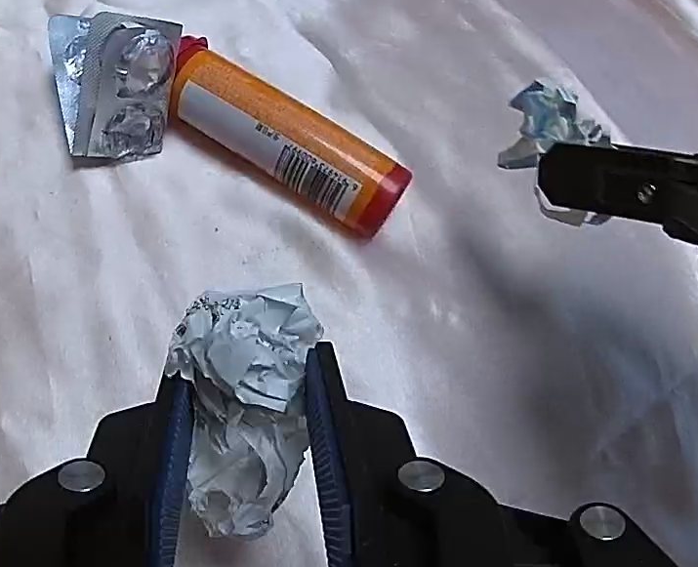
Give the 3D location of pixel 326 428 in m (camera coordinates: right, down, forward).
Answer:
(-0.003, 0.023, 0.093)

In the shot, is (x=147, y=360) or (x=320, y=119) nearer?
(x=147, y=360)

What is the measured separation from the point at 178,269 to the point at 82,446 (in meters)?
0.065

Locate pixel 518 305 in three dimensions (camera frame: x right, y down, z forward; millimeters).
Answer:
(63, 9, 218)

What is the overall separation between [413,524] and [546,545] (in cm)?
1.9

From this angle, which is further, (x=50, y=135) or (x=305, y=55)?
(x=305, y=55)

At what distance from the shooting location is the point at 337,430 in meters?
0.090

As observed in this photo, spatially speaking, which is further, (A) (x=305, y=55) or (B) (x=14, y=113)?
(A) (x=305, y=55)

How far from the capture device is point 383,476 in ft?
0.267

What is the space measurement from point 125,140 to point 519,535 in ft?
0.587

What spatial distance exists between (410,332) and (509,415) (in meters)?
0.045

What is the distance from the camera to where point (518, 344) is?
0.690ft

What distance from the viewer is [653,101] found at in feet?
1.026

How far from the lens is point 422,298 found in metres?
0.208

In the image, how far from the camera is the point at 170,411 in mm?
95

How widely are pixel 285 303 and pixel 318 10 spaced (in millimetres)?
201

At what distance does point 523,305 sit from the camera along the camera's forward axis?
219 mm

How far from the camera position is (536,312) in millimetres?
219

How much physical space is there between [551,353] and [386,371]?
0.215ft

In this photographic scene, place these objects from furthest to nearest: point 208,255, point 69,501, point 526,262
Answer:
1. point 526,262
2. point 208,255
3. point 69,501

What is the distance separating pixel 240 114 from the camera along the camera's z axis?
0.645 ft

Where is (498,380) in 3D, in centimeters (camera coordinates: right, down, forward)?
(5.2, 3.4, 20.1)

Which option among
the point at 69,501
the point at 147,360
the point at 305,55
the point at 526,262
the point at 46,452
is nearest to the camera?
the point at 69,501
